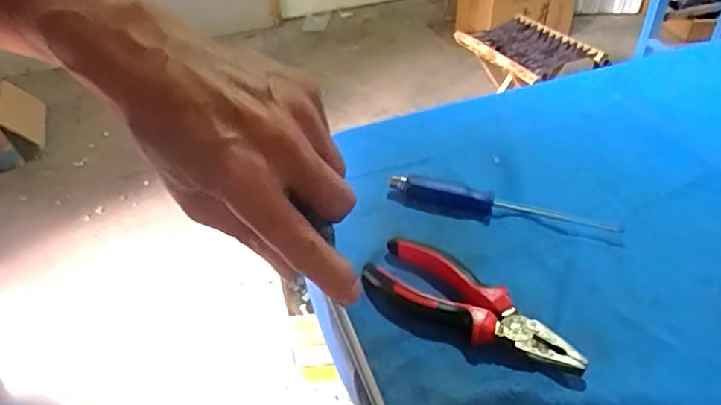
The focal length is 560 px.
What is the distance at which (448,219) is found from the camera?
474 millimetres

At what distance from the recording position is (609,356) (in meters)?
0.36

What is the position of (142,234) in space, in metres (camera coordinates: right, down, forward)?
(-0.560, 0.083, 1.428)

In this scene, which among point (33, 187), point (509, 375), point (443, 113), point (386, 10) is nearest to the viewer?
point (509, 375)

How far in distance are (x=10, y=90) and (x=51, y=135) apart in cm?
17.9

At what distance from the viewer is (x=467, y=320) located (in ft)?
1.22

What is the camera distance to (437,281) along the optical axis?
1.351 ft

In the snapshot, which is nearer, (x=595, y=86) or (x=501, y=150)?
(x=501, y=150)

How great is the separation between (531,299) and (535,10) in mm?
1986

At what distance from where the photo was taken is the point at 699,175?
1.600 feet

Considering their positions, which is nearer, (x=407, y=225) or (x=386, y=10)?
(x=407, y=225)

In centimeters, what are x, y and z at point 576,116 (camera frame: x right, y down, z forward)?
(22.0, -8.8, 56.7)

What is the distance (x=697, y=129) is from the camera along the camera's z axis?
535 millimetres

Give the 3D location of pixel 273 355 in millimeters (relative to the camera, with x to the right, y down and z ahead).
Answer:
(-173, 305, 1106)

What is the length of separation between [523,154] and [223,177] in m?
0.35

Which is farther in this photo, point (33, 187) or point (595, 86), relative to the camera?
point (33, 187)

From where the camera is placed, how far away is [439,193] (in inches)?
18.98

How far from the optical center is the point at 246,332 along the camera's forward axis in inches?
46.15

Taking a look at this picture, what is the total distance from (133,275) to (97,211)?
0.22m

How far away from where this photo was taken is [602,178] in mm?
498

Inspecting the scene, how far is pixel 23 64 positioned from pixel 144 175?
695mm

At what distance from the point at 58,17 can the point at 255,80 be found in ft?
0.36

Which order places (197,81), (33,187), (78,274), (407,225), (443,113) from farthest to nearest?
(33,187) > (78,274) > (443,113) > (407,225) > (197,81)
